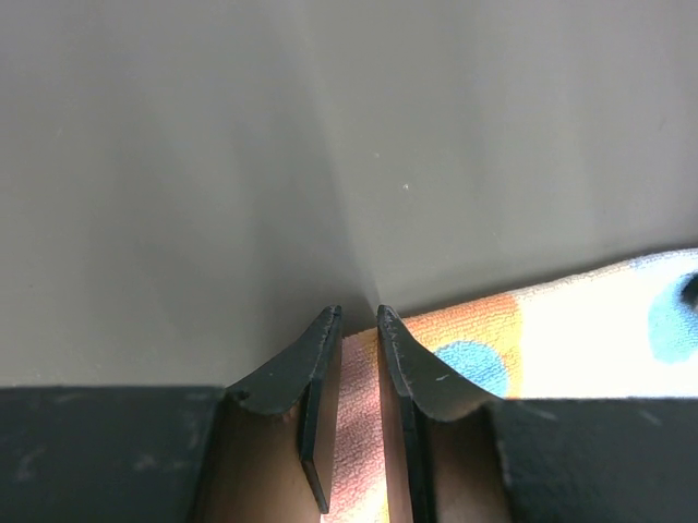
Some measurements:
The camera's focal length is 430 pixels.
- Which one's nearer, the surface at (666, 197) or the surface at (359, 198)?
- The surface at (359, 198).
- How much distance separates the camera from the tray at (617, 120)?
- Not in frame.
- Does the gap between the lens and the cloth at (567, 327) exceed 40 centimetres?
- Nope.
- What distance separates the surface at (385, 204) from the camera?
- 15.2 centimetres.
